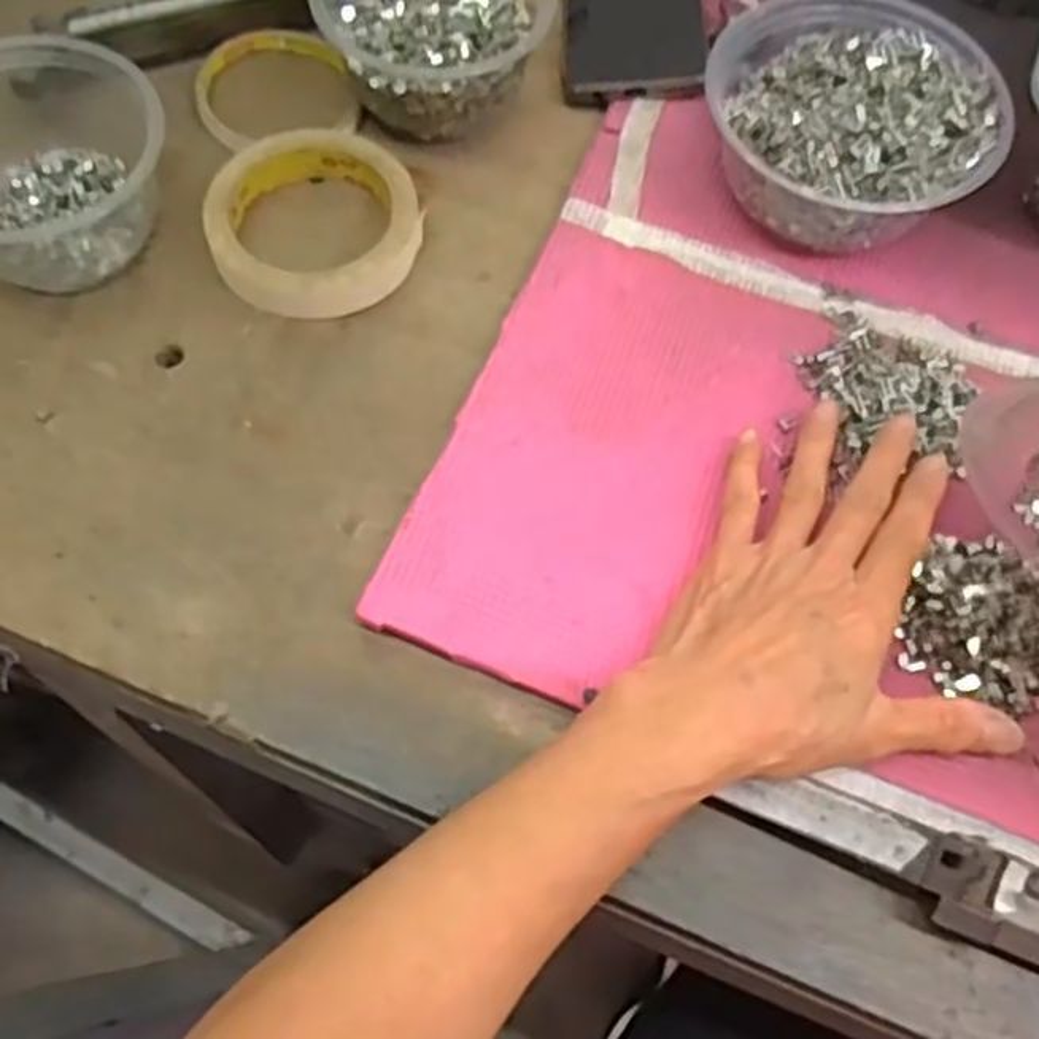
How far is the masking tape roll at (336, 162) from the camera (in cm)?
49.1
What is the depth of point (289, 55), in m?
0.531
